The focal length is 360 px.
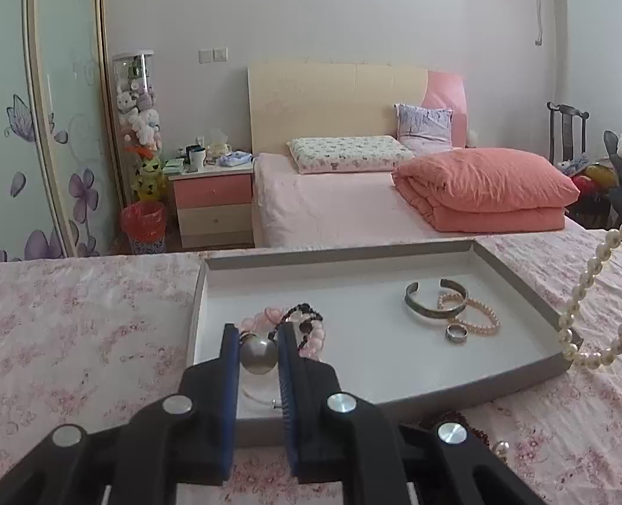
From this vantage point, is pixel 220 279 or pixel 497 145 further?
pixel 497 145

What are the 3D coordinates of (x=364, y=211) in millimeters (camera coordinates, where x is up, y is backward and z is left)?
(157, -1398, -211)

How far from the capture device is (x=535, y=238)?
508 millimetres

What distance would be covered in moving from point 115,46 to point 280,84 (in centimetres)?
106.2

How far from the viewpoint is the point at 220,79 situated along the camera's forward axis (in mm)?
1960

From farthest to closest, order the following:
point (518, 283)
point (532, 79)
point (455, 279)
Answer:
point (532, 79) > point (455, 279) > point (518, 283)

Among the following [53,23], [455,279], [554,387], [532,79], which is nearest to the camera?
[554,387]

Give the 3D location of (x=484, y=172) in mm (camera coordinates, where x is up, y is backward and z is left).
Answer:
(284, -1196, -642)

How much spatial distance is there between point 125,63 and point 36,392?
2.047 m

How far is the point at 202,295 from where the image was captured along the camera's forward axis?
0.327 metres

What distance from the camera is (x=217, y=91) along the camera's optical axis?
198.6 centimetres

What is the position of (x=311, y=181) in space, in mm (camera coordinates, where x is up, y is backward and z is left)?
(338, -1705, -6)

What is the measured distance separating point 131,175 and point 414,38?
206.7 centimetres

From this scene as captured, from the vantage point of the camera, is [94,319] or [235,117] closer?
[94,319]

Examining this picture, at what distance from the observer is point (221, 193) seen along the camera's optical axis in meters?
1.910

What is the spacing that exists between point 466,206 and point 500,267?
0.880m

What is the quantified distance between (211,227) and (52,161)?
0.969m

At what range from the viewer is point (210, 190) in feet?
6.207

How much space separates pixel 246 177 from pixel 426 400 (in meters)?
1.802

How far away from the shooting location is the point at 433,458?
0.062 meters

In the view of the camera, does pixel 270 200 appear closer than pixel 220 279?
No

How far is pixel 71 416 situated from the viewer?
207 millimetres

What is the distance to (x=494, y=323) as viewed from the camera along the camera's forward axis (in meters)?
0.321
